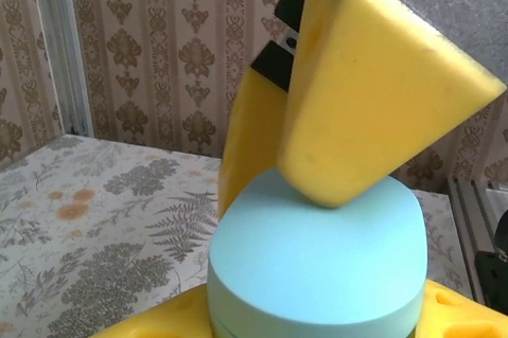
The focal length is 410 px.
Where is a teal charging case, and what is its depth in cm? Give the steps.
Pixel: (315, 286)
Endpoints: (207, 283), (421, 299)
Size in pixels = sqrt((421 - 207)^2 + (299 - 283)^2) = 215 px
Actual size ≈ 3.5 cm
Distance from the camera = focal length * actual size / size in pixels = 410 * 3.5 / 215 = 6.7 cm
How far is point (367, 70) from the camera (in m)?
0.072
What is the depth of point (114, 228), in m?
0.541
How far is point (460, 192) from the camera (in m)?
0.697
